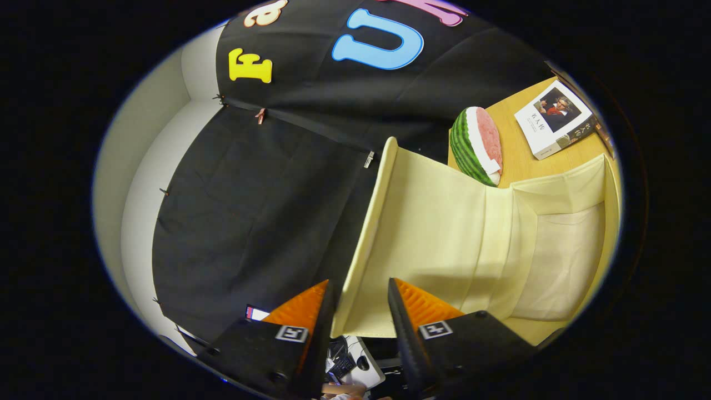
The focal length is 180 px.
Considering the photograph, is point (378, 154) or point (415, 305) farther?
point (378, 154)

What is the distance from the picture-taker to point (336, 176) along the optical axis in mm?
957

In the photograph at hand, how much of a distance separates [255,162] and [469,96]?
110.6 centimetres

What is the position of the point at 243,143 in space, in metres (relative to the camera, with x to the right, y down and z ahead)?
(-0.705, -0.436, 0.867)

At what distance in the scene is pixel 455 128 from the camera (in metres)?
0.503

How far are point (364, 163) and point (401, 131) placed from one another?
11.63 inches

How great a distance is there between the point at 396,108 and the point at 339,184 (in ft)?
1.724

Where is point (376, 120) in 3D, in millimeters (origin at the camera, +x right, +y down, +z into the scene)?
(80, -486, 797)

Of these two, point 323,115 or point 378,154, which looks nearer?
point 323,115

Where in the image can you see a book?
[554, 119]

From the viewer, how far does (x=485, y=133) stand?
0.378 meters

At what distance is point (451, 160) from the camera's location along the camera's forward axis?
75.3 centimetres

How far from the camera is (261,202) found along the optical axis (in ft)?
2.759

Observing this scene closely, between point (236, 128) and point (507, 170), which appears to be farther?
point (236, 128)

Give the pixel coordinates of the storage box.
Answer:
[561, 261]

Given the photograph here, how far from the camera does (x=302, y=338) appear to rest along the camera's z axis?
0.060 meters

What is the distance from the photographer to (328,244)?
34.63 inches

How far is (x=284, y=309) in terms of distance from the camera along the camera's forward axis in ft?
0.296

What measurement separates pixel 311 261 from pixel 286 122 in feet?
3.056

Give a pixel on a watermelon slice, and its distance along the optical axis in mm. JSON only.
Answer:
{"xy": [476, 145], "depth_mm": 394}
